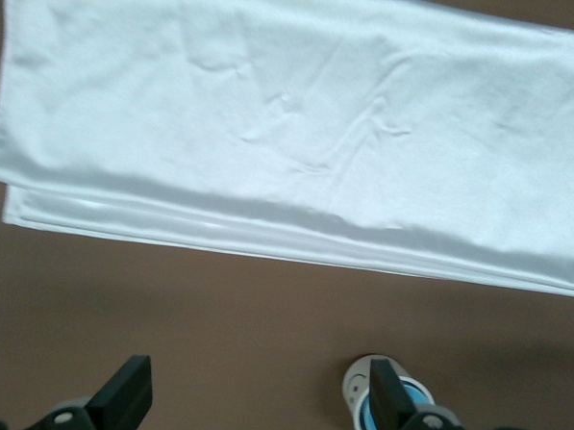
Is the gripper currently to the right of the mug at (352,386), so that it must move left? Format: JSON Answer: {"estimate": false}
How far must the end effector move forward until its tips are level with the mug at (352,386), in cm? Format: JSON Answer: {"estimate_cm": 28.5}
